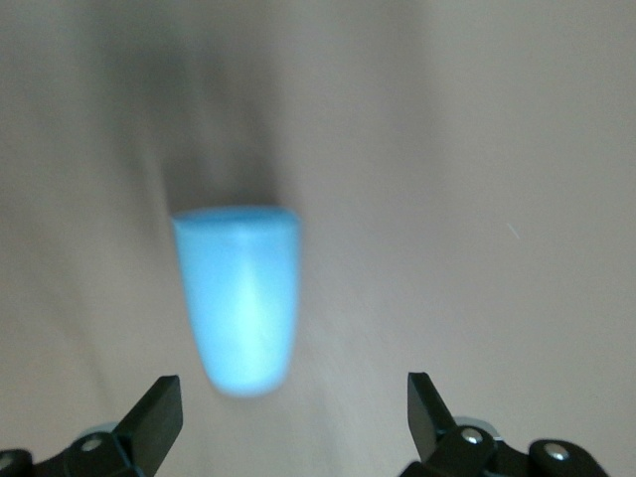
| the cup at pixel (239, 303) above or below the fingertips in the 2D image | above |
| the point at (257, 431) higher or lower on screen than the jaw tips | lower |
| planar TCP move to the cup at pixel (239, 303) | 3 cm to the left, 2 cm up |
